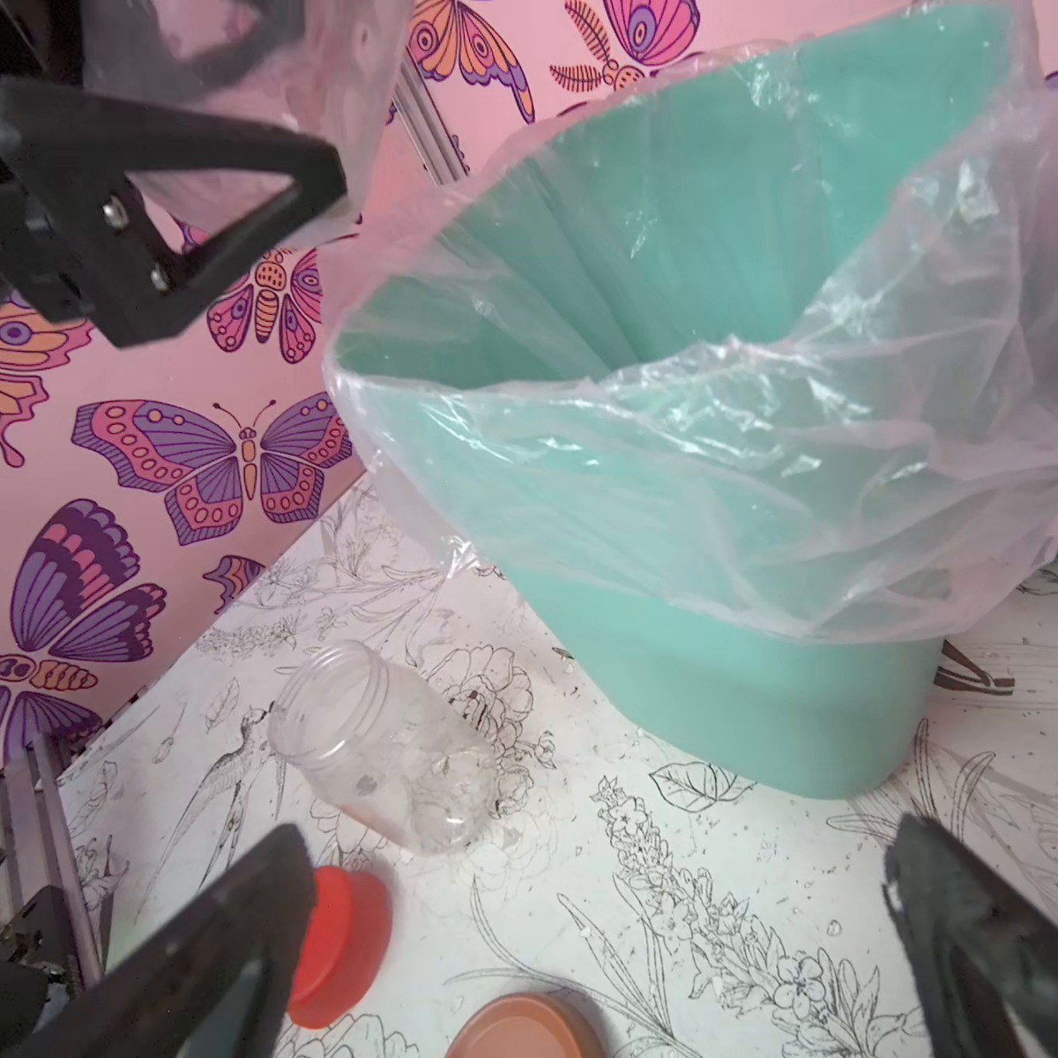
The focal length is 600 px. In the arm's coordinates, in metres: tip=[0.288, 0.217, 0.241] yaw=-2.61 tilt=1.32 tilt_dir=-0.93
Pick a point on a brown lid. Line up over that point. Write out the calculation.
Brown lid: at (529, 1023)
Where the gripper would land: below the image
Error right in the image: about -0.121 m
Error up in the image: about 0.020 m
Image right, in the arm's axes = (cos(yaw), sin(yaw)) = (cos(-2.61), sin(-2.61)) = (-0.862, -0.507)
Image up, in the arm's axes = (-sin(yaw), cos(yaw)) = (0.507, -0.862)
Move = error right * image right + error up * image up = -0.121 * (-0.862, -0.507) + 0.020 * (0.507, -0.862) = (0.114, 0.044) m
Goal = tip + move = (0.288, 0.217) + (0.114, 0.044) = (0.402, 0.261) m
Length of the move = sqrt(0.114^2 + 0.044^2) = 0.122 m
Already lined up (within 0.02 m)? 0.122 >= 0.02, so no
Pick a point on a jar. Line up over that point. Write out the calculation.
Jar: at (388, 755)
Where the gripper would land: below the image
Error right in the image: about -0.169 m
Error up in the image: about 0.110 m
Image right, in the arm's axes = (cos(yaw), sin(yaw)) = (cos(-2.61), sin(-2.61)) = (-0.862, -0.507)
Image up, in the arm's axes = (-sin(yaw), cos(yaw)) = (0.507, -0.862)
Move = error right * image right + error up * image up = -0.169 * (-0.862, -0.507) + 0.110 * (0.507, -0.862) = (0.201, -0.009) m
Goal = tip + move = (0.288, 0.217) + (0.201, -0.009) = (0.489, 0.208) m
Length of the move = sqrt(0.201^2 + (-0.009)^2) = 0.201 m
Already lined up (within 0.02 m)? 0.201 >= 0.02, so no
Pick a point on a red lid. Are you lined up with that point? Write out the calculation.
Red lid: at (346, 938)
Where the gripper would land: below the image
Error right in the image: about -0.230 m
Error up in the image: about 0.058 m
Image right, in the arm's axes = (cos(yaw), sin(yaw)) = (cos(-2.61), sin(-2.61)) = (-0.862, -0.507)
Image up, in the arm's axes = (-sin(yaw), cos(yaw)) = (0.507, -0.862)
Move = error right * image right + error up * image up = -0.230 * (-0.862, -0.507) + 0.058 * (0.507, -0.862) = (0.228, 0.067) m
Goal = tip + move = (0.288, 0.217) + (0.228, 0.067) = (0.516, 0.284) m
Length of the move = sqrt(0.228^2 + 0.067^2) = 0.238 m
Lined up (within 0.02 m)? 0.238 >= 0.02, so no
